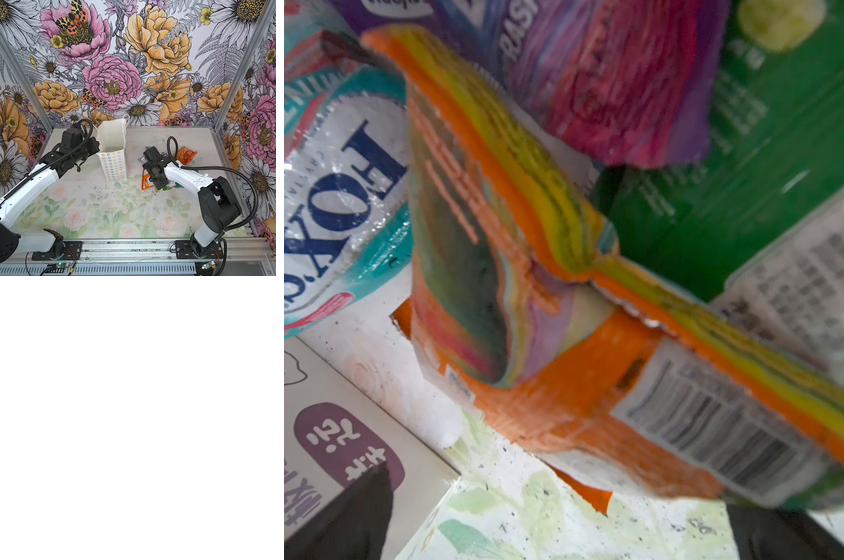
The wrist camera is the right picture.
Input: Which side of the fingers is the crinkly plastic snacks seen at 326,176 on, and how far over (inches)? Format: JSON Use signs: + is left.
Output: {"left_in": 3.2}
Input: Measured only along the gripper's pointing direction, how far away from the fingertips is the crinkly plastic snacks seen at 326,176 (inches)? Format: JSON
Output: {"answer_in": 2.5}
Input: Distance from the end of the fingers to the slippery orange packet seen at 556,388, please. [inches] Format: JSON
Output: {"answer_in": 1.7}
